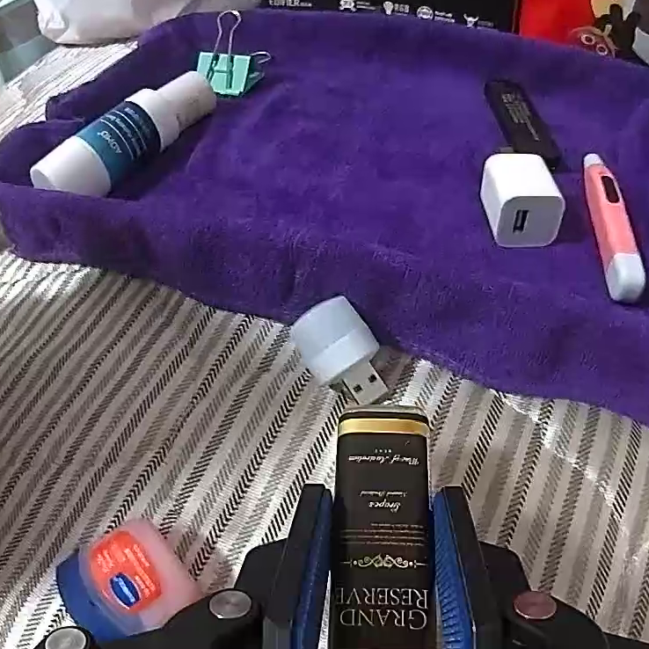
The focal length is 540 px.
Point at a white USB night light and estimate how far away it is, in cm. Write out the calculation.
Pixel: (338, 346)
Opposite edges: (313, 375), (373, 335)
Apparent size = sqrt((373 - 313)^2 + (375 - 335)^2) = 72 px
Actual size ≈ 2.2 cm
Distance = focal length * actual size / apparent size = 540 * 2.2 / 72 = 16.5 cm
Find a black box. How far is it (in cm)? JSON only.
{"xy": [382, 557], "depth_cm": 11.1}
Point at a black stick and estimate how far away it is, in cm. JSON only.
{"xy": [518, 118], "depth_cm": 25.0}
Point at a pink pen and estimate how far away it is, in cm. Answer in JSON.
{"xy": [615, 228], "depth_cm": 19.7}
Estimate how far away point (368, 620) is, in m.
0.104
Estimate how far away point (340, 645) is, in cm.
10.1
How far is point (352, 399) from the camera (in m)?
0.177
